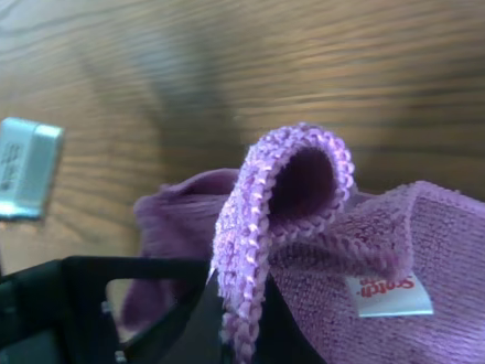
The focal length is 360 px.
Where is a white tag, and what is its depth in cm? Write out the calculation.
Pixel: (385, 298)
Edge pixels: (353, 297), (426, 293)
Size in pixels = sqrt((426 - 353)^2 + (297 - 293)^2) = 73 px
Physical size ≈ 2.5 cm
Depth = focal length * physical size / size in pixels = 360 * 2.5 / 73 = 12.3 cm
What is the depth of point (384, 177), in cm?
16.2
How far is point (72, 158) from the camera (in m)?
0.307
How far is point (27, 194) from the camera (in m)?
0.142
